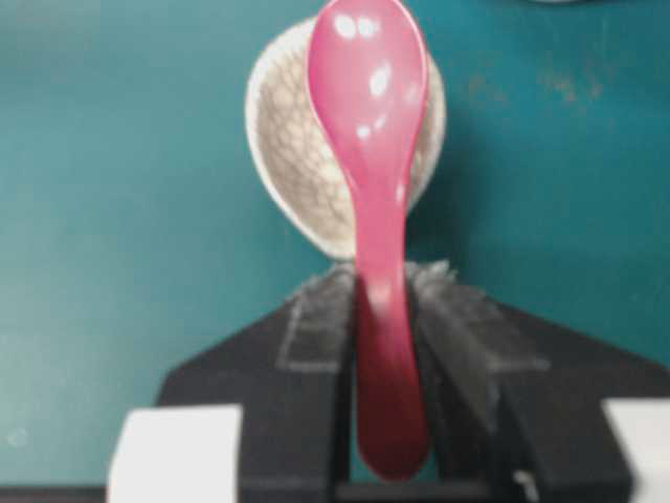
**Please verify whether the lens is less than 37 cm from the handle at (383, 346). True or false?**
True

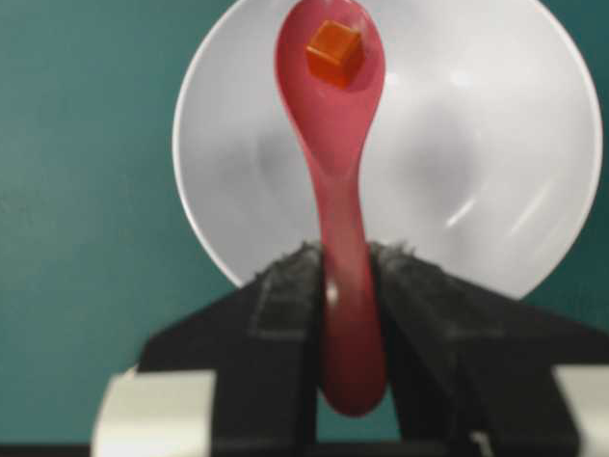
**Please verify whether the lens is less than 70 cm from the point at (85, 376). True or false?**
True

